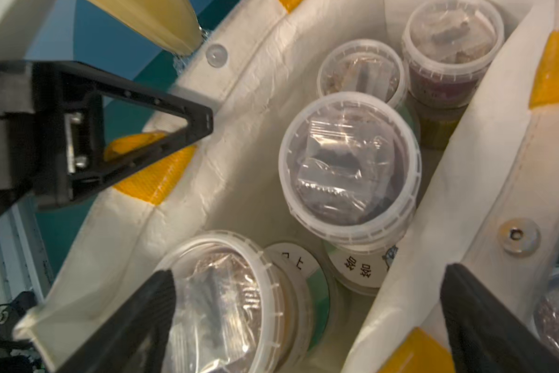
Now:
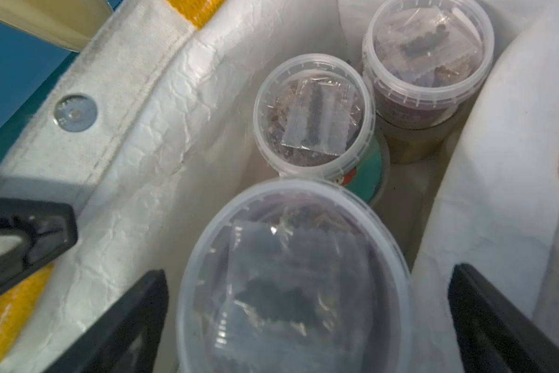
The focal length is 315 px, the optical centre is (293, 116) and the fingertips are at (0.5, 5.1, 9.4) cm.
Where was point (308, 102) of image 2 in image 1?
[358, 74]
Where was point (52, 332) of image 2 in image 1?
[187, 195]
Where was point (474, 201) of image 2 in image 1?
[473, 134]
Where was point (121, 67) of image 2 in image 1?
[242, 32]
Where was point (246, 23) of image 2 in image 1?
[318, 13]
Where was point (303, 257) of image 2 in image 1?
[353, 138]
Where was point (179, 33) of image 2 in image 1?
[277, 14]
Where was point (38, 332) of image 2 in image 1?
[180, 191]
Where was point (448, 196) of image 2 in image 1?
[458, 135]
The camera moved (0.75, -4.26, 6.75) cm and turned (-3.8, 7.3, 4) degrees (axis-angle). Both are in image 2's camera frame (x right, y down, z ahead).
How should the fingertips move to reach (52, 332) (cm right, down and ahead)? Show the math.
Match in image 1: (187, 195)
Lens distortion: small
Corrected for the turn = (187, 195) rotated by (3.8, -7.3, -4) degrees = (148, 185)
Disparity in y = 185 - 332 = -147 px
Pixels from centre = 185 - 116 = 69 px
Depth = (focal length * move down - pixels from centre * move ahead) / disparity = (315 * (-4.26) - 69 * 6.75) / (-147) = (-1341.9 - 465.75) / (-147) = -1807.65 / (-147) = 12.3 cm
Right of the camera ~ -9.4 cm
Down from the camera ~ 7.9 cm
Offset = (right, down, depth) - fingertips = (-9.4, 7.9, 12.3) - (0.5, 5.1, 9.4) = (-9.9, 2.8, 2.9) cm
Between the fingers? no
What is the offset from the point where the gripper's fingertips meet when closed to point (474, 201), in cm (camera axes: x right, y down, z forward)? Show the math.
Match in image 1: (473, 134)
Lens distortion: small
Corrected for the turn = (473, 134) rotated by (3.8, -7.3, -4) degrees = (423, 102)
Disparity in y = 102 - 201 = -99 px
Pixels from centre = 102 - 116 = -14 px
Depth = (focal length * move down - pixels from centre * move ahead) / disparity = (315 * (-4.26) - (-14) * 6.75) / (-99) = (-1341.9 - (-94.5)) / (-99) = -1247.4 / (-99) = 12.6 cm
Right of the camera ~ 7.3 cm
Down from the camera ~ 3.2 cm
Offset = (right, down, depth) - fingertips = (7.3, 3.2, 12.6) - (0.5, 5.1, 9.4) = (6.8, -1.9, 3.2) cm
Between the fingers? no
